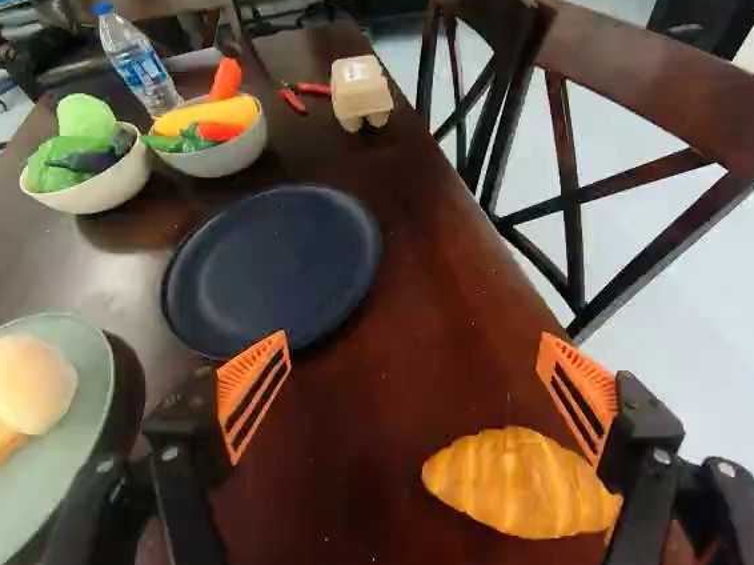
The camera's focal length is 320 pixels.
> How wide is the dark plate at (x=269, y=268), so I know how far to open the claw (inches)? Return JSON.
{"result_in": 9.6}
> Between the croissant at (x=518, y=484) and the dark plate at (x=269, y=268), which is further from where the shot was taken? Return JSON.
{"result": "dark plate"}
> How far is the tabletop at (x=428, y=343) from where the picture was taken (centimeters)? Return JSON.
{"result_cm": 31.6}
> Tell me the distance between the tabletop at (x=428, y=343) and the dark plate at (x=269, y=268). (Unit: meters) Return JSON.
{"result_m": 0.208}
